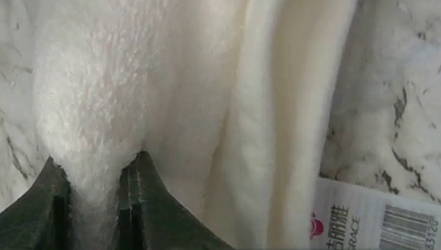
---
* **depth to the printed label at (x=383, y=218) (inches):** 5.7
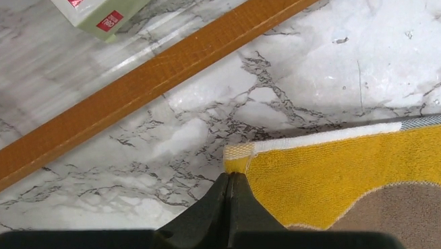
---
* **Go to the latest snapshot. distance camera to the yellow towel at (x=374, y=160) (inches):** 7.6
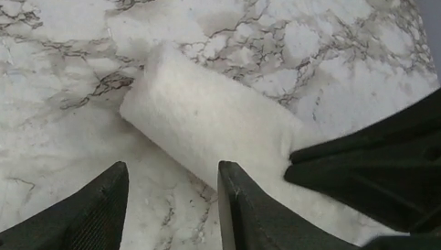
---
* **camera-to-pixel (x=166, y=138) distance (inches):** 8.9
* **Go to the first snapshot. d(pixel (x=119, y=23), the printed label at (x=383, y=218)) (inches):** 3.6
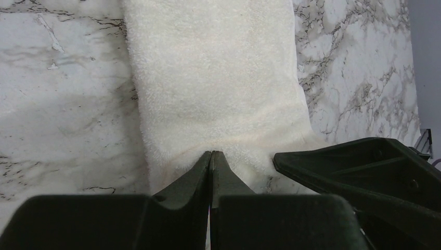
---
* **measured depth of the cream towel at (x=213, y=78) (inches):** 5.9
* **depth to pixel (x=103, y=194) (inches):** 4.7
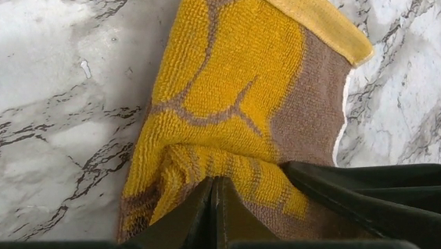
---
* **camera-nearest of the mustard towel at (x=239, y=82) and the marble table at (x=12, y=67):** marble table
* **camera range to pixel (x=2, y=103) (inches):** 4.6
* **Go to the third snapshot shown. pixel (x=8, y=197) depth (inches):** 8.5
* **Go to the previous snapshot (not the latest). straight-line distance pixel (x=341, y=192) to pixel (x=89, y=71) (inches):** 6.0
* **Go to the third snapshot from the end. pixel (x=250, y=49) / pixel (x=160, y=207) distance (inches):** 7.1
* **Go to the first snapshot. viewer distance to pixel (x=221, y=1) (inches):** 5.2
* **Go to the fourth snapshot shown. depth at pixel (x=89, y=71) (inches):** 4.5
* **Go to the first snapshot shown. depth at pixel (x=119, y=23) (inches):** 4.8
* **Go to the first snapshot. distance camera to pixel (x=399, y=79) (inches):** 5.7
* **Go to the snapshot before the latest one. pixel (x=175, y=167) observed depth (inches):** 5.2
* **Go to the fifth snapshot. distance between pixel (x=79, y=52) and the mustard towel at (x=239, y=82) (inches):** 2.5
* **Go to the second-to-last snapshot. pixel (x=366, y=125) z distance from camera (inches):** 13.9
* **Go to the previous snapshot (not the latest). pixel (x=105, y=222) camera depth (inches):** 1.2
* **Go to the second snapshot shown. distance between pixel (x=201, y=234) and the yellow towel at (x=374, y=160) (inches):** 6.5
